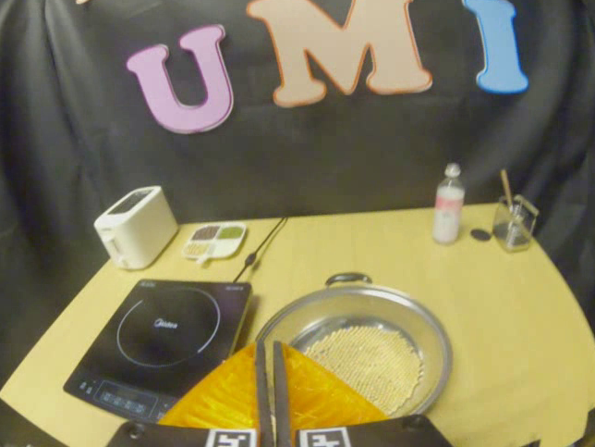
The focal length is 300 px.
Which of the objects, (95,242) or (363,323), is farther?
(95,242)

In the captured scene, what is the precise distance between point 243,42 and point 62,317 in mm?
849

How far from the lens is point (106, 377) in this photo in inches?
12.80

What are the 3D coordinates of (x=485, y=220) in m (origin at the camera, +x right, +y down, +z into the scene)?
(0.508, -0.009, 0.682)

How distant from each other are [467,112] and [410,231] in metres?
0.37

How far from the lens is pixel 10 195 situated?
55.6cm

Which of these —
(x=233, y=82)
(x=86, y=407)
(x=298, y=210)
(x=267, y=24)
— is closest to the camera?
(x=86, y=407)

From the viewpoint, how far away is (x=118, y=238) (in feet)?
1.98

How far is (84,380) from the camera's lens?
0.31 m

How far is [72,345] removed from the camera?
42.8 cm

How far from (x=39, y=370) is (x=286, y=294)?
0.57m

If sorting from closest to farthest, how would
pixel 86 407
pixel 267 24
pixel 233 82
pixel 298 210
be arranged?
pixel 86 407 < pixel 267 24 < pixel 233 82 < pixel 298 210

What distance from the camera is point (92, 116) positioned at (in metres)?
0.64

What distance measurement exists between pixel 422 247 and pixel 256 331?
41.5 cm

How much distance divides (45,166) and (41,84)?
292mm

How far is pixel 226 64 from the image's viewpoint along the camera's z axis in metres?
0.58

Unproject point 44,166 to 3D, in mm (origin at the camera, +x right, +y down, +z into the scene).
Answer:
(-757, -203, 640)

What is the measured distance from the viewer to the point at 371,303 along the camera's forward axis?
0.44 metres

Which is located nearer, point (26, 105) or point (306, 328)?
point (306, 328)

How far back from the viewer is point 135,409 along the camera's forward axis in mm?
282

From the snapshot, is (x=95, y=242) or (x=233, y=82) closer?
(x=233, y=82)

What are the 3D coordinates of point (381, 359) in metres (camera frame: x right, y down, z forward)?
(0.130, 0.227, 0.388)

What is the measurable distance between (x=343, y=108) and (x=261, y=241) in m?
0.42
